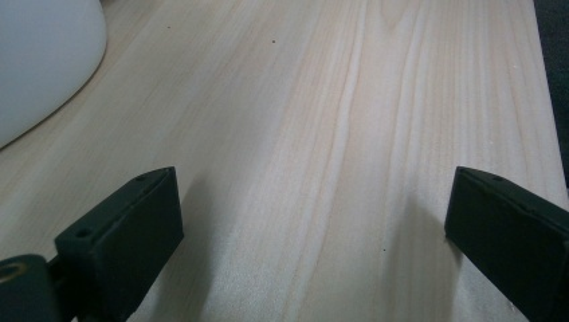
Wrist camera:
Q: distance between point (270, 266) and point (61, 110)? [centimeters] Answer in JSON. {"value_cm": 11}
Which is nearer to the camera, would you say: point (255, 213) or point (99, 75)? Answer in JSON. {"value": "point (255, 213)"}
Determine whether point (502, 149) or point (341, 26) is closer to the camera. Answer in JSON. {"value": "point (502, 149)"}
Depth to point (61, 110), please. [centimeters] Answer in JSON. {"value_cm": 12}
